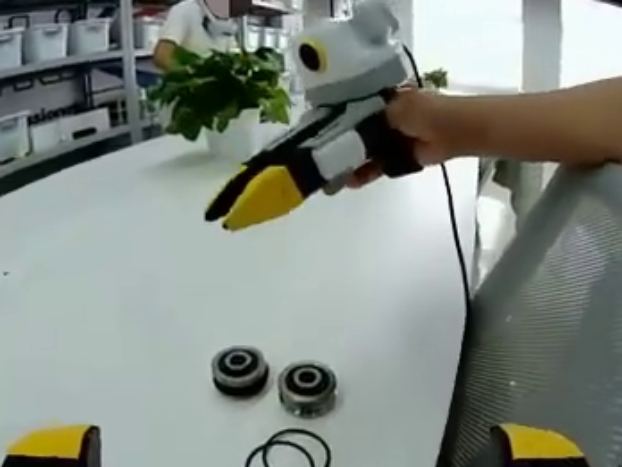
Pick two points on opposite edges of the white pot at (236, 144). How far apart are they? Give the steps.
Actual size ≈ 13.9 cm
Edges: (210, 152), (258, 128)
Size in pixels = √((258 − 210)² + (152 − 128)²) = 54 px
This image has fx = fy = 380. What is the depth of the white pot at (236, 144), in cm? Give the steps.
Depth = focal length × actual size / size in pixels = 380 × 13.9 / 54 = 97.8 cm
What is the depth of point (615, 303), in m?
0.170
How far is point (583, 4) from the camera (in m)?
3.526
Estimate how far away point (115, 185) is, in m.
0.798
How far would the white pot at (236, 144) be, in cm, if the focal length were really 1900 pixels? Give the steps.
Depth = focal length × actual size / size in pixels = 1900 × 13.9 / 54 = 489.1 cm
